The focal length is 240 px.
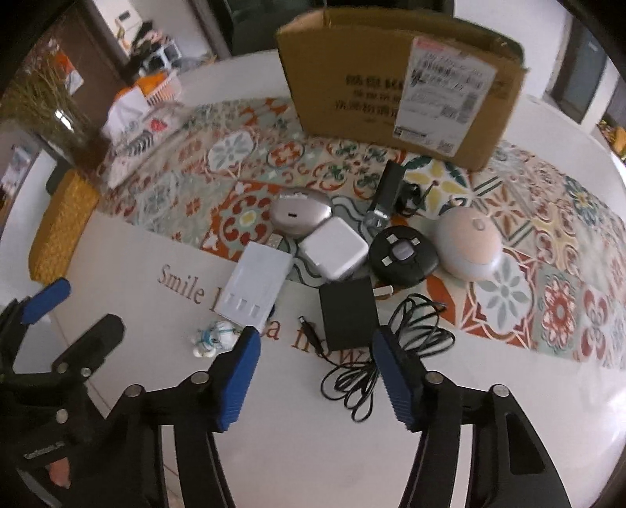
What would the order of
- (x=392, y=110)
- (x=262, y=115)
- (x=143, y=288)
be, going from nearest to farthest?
1. (x=392, y=110)
2. (x=143, y=288)
3. (x=262, y=115)

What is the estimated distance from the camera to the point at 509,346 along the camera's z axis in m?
0.163

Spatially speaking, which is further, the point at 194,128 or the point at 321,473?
the point at 194,128

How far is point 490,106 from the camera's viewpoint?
140 mm

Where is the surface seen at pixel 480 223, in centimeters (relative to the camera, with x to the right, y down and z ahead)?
(14.4, -4.0, 17.3)

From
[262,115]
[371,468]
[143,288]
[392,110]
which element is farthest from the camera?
[262,115]

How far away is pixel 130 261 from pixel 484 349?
0.438m

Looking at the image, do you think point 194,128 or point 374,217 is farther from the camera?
point 194,128

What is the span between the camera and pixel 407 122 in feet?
0.684

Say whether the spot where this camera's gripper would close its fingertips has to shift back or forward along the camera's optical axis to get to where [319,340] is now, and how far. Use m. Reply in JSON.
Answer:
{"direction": "forward", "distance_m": 0.069}

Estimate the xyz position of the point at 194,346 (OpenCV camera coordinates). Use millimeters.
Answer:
(-116, 74, 202)

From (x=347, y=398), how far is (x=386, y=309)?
0.081m

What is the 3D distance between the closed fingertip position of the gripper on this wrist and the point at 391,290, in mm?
80

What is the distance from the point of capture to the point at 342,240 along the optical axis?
0.639 ft

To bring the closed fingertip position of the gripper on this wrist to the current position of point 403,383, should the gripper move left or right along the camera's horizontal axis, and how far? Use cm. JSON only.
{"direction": "right", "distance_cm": 3.0}

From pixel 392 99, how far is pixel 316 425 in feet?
1.018

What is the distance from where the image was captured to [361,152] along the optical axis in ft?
0.854

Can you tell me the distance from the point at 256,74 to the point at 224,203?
0.386 meters

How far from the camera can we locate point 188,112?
34.7cm

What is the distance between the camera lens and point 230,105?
1.176 ft

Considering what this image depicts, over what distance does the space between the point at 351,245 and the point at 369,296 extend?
0.044m

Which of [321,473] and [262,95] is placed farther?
[262,95]

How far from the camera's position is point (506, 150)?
0.762 ft

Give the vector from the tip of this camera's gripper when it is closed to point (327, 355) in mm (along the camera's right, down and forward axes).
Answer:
(8, 36, 64)

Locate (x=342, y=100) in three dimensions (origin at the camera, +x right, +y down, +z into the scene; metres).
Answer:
(0.028, -0.179, 0.209)

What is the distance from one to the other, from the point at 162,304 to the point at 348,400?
22.6cm

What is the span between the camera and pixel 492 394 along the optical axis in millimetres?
60
